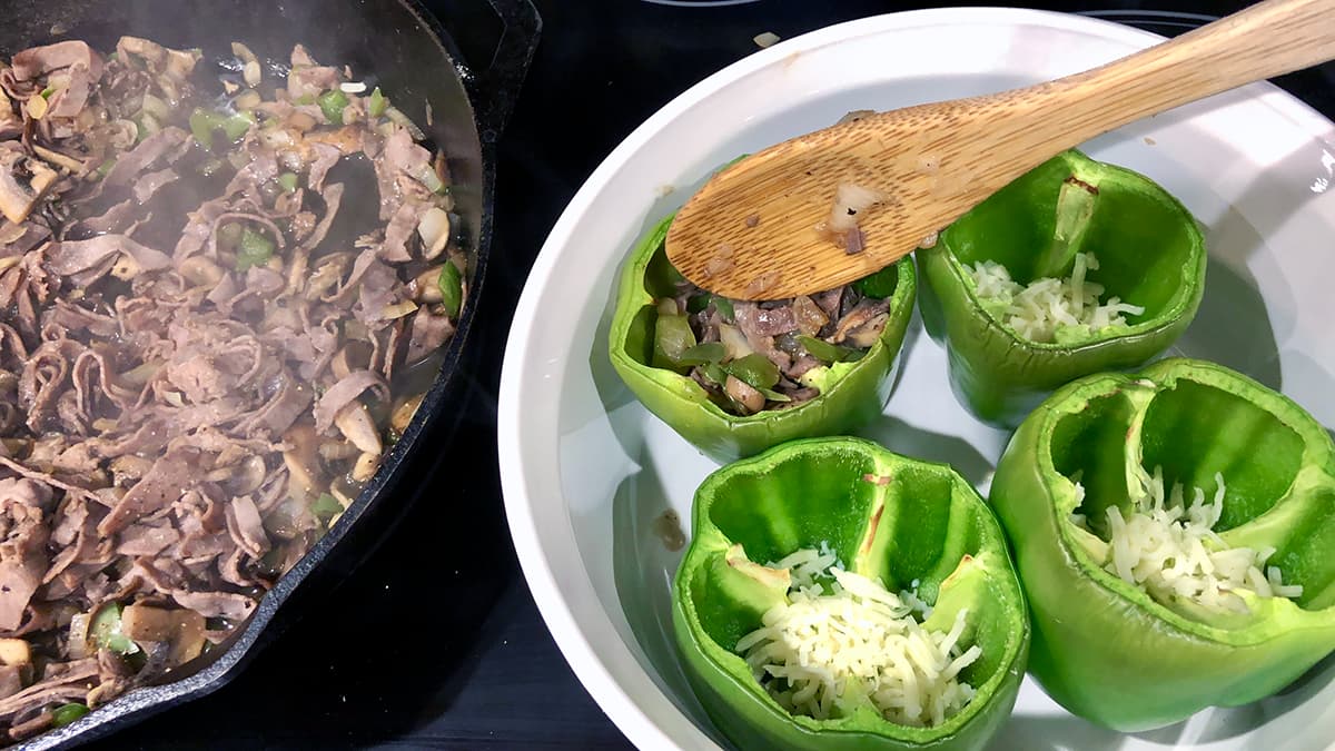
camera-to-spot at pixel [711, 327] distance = 38.5 centimetres.
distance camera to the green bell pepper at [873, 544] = 35.0 centimetres.
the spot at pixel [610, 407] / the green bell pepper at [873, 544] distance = 8.8 centimetres.
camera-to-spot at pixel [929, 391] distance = 41.2 centimetres.
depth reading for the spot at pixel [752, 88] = 39.1 centimetres.
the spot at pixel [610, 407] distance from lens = 39.4 centimetres.
